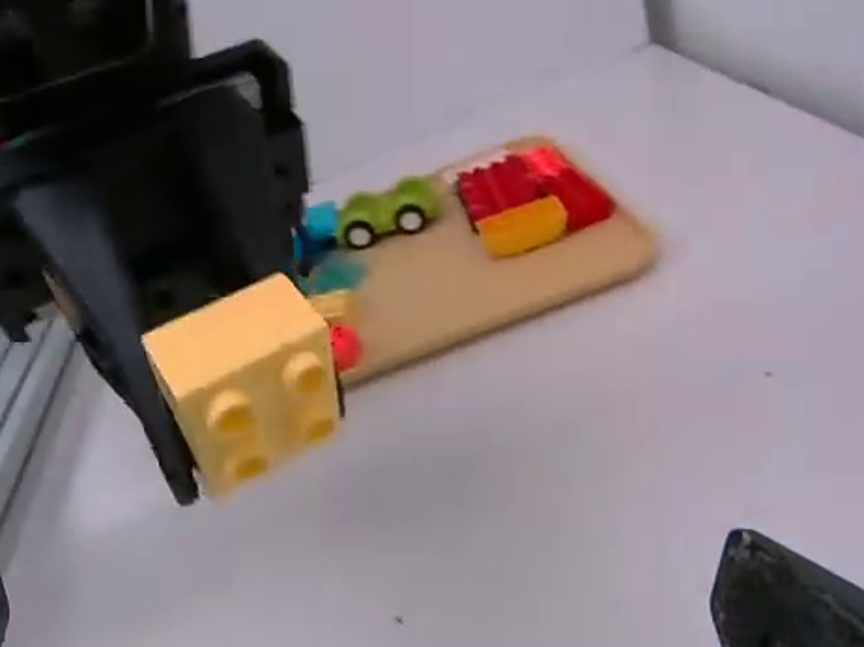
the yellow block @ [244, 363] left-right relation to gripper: Left.
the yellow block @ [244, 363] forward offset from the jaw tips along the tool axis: 4.6 cm.
